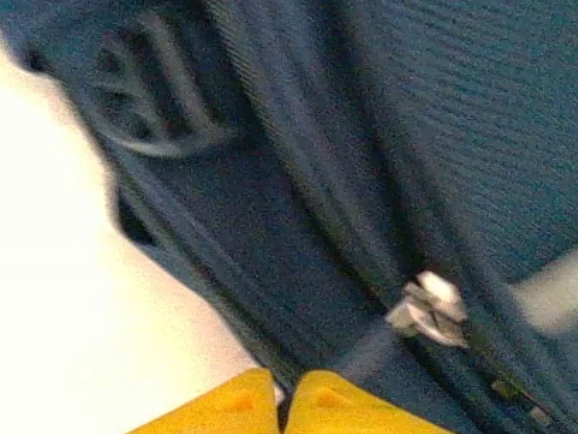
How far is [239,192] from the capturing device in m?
0.127

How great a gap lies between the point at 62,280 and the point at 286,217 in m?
0.067

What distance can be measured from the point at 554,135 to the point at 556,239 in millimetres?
25

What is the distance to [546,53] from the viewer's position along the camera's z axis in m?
0.132

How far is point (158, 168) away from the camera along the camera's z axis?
121mm

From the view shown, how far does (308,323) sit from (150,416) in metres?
0.059

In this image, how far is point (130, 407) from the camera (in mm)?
152

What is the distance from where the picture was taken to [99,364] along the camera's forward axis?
0.495ft

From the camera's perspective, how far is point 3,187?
148 mm

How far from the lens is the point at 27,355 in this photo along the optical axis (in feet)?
0.482

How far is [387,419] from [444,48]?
0.082 metres

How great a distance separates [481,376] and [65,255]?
0.110 m

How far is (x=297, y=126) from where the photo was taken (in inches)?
4.53

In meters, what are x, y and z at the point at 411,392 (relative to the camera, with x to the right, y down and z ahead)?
(0.028, 0.041, 0.131)

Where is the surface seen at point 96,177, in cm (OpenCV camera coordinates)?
(-5.4, -1.1, 15.3)

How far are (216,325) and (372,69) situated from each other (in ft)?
0.276

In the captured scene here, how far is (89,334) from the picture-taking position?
151 mm

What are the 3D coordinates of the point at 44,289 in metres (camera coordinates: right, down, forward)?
(-0.066, 0.019, 0.149)
